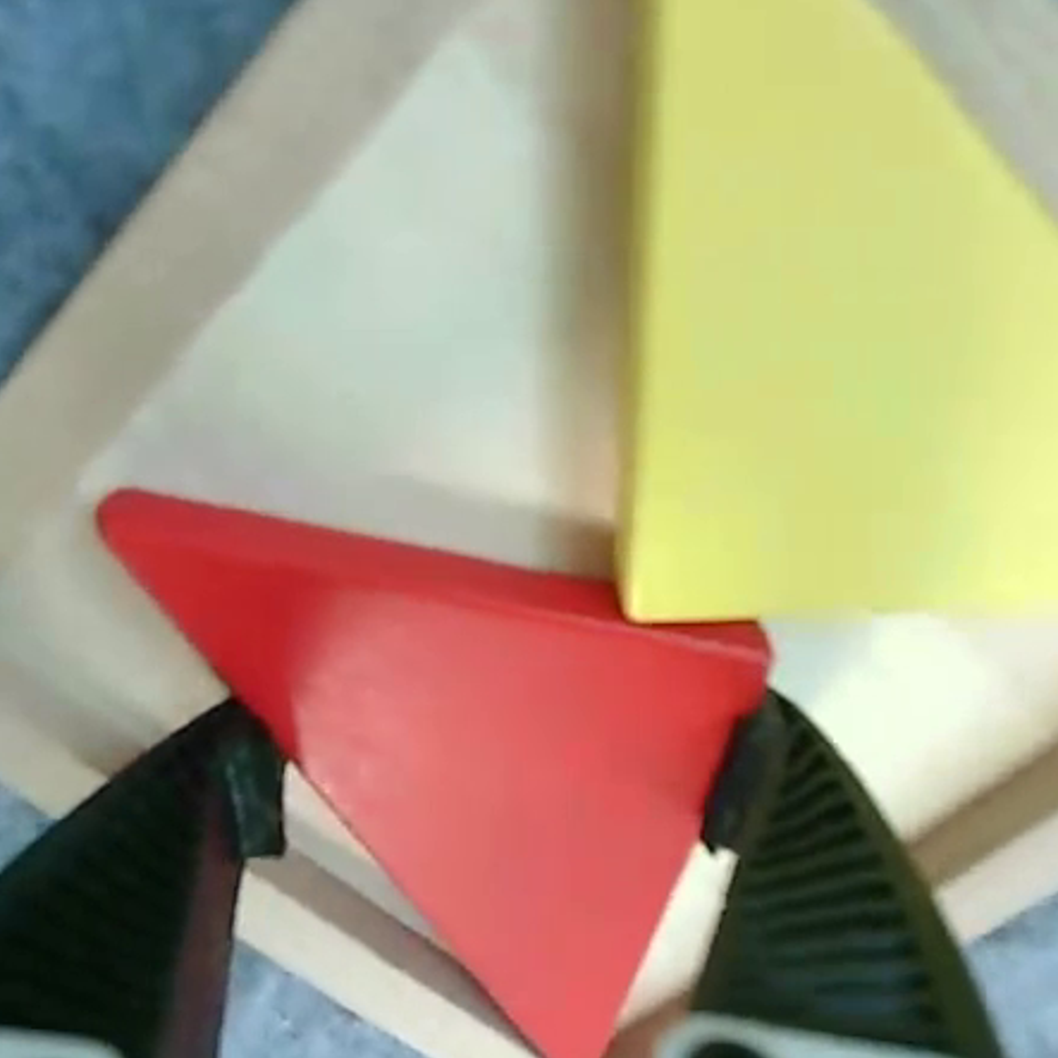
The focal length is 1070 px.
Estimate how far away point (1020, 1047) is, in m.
0.129
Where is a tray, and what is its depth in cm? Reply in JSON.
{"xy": [20, 464], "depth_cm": 9.9}
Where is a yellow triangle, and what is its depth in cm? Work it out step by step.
Position in the image: (827, 321)
Edges: (878, 10), (878, 610)
Size in the image = 610 - 10 = 600 px
True size: about 4.9 cm
Distance from the camera = focal length * true size / size in the image = 1070 * 4.9 / 600 = 8.7 cm
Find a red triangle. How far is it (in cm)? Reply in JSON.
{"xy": [423, 696], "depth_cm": 10.8}
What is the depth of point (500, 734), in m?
0.110
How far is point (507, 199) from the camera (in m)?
0.087
